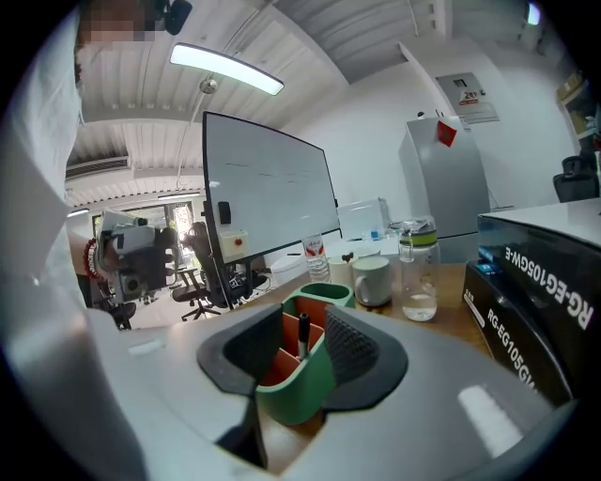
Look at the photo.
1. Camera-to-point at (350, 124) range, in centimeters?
152.9 cm.
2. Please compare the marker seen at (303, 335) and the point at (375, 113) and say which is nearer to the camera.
The marker seen at (303, 335).
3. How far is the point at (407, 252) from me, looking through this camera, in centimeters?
19.2 cm.
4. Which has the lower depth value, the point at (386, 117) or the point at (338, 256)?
The point at (338, 256).
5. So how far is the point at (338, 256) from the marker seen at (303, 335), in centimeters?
30.7 cm.
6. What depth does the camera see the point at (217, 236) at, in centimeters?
62.3 cm.
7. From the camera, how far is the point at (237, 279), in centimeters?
129.2 cm.
